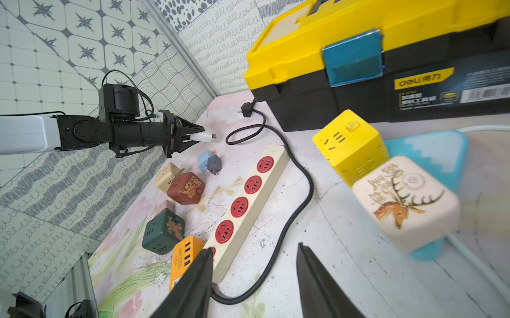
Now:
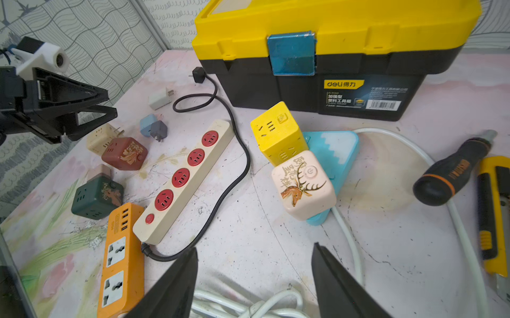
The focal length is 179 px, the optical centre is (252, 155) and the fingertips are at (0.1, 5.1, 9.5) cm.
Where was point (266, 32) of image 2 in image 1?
[320, 45]
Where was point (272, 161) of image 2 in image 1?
[345, 179]
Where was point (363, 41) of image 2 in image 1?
[451, 18]
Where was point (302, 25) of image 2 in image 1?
[362, 26]
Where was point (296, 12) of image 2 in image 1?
[354, 14]
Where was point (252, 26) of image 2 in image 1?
[304, 43]
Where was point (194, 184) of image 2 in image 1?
[253, 213]
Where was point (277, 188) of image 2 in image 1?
[366, 207]
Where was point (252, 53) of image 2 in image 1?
[305, 69]
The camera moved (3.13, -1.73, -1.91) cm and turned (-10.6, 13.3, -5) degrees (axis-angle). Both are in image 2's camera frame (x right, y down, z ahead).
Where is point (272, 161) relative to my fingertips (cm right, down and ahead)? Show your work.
Match in image 1: (345, 179)
Lens distortion: small
Without the rotation = (345, 179) rotated by (10.6, -13.3, 5) degrees = (296, 151)
Parallax in x = 296 - 272 = 24 px
Pixels from centre = 296 - 252 = 44 px
Depth = (focal length × move right - pixels from centre × move ahead) / parallax = (179 × 3.13 - 44 × (-1.91)) / 24 = (560.27 - (-84.04)) / 24 = 644.31 / 24 = 26.8 cm
Right of the camera = (x - centre x) × depth / focal length = (272 - 252) × 26.8 / 179 = 3.0 cm
Down from the camera = (y - centre y) × depth / focal length = (161 - 155) × 26.8 / 179 = 0.9 cm
Offset = (right, down, depth) - fingertips = (3.0, 0.9, 26.8) - (0.1, 5.1, 9.5) = (2.9, -4.2, 17.3) cm
Would closing now pinch that exact spot? no
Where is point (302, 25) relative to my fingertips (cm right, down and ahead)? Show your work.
Match in image 1: (362, 26)
Lens distortion: small
Without the rotation = (362, 26) rotated by (10.6, -13.3, 5) degrees = (335, -2)
Parallax in x = 335 - 302 = 33 px
Pixels from centre = 335 - 252 = 83 px
Depth = (focal length × move right - pixels from centre × move ahead) / parallax = (179 × 3.13 - 83 × (-1.91)) / 33 = (560.27 - (-158.53)) / 33 = 718.8 / 33 = 21.8 cm
Right of the camera ≈ 6.1 cm
Down from the camera ≈ -14.9 cm
Offset = (right, down, depth) - fingertips = (6.1, -14.9, 21.8) - (0.1, 5.1, 9.5) = (6.0, -20.0, 12.3) cm
Would closing now pinch that exact spot? no
